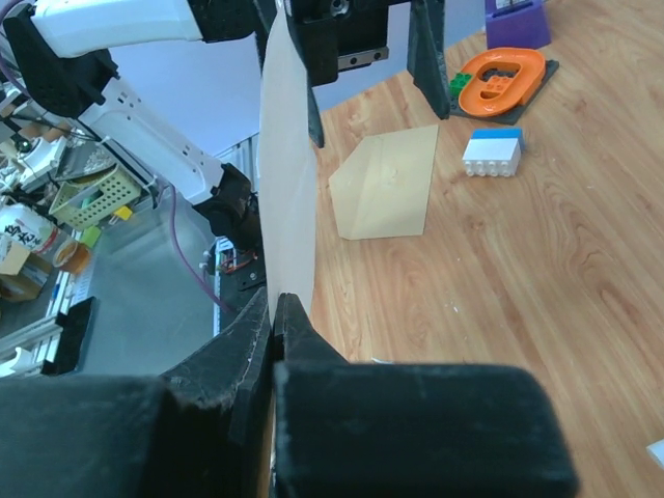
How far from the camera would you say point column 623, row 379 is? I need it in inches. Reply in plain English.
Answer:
Point column 623, row 379 appears at a camera distance of 17.0 inches.
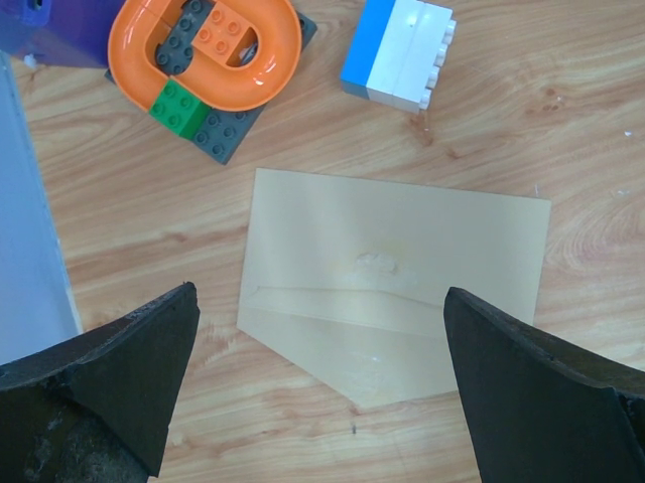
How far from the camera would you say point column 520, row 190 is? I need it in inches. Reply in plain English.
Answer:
Point column 520, row 190 appears at a camera distance of 12.2 inches.
